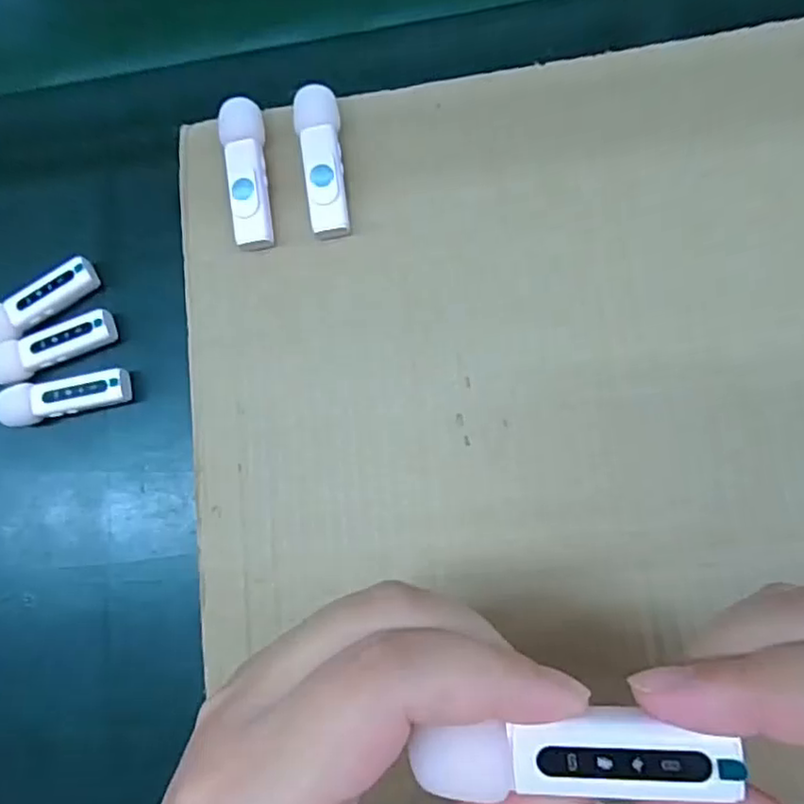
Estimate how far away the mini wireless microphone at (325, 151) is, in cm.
27.8
